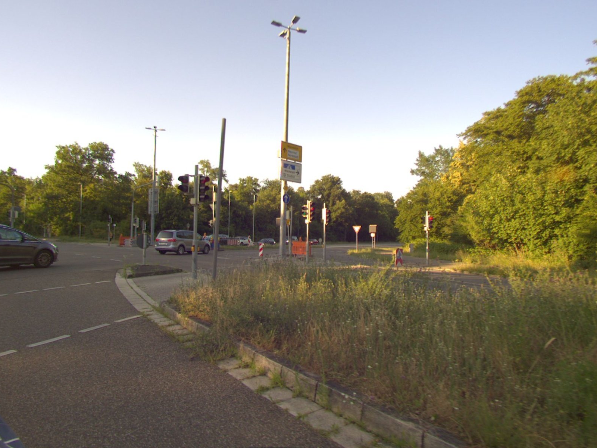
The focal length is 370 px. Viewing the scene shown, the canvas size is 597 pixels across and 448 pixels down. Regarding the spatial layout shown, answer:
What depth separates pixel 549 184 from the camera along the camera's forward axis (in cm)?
2441

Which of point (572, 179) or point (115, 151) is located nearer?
point (572, 179)

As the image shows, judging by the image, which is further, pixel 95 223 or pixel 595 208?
pixel 95 223

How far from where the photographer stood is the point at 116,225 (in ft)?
214

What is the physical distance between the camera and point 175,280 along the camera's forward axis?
36.0 ft

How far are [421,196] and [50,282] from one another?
41699 millimetres

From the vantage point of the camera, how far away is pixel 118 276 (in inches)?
469

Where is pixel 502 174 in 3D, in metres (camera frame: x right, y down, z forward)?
(13.81, -3.28, 26.20)

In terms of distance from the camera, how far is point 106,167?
76244 mm

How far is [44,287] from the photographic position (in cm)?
915

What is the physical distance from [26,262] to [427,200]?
41.9m

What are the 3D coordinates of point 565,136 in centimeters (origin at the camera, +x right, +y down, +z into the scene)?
(1774, -568, 2597)

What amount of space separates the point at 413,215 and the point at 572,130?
72.3ft

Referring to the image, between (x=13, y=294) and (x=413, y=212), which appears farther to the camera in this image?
(x=413, y=212)

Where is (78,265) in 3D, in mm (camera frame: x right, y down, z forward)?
(-9440, 1718, 15398)

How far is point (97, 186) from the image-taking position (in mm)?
73945

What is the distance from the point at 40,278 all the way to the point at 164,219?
55.3 meters

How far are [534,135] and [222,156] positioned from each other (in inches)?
1474

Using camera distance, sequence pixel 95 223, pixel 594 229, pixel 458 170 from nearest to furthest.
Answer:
pixel 594 229 < pixel 458 170 < pixel 95 223

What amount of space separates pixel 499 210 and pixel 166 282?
23867mm

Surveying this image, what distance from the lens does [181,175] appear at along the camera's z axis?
37.3ft

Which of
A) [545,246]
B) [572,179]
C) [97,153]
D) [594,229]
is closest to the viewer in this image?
[594,229]

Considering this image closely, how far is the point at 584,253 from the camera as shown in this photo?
2180 centimetres
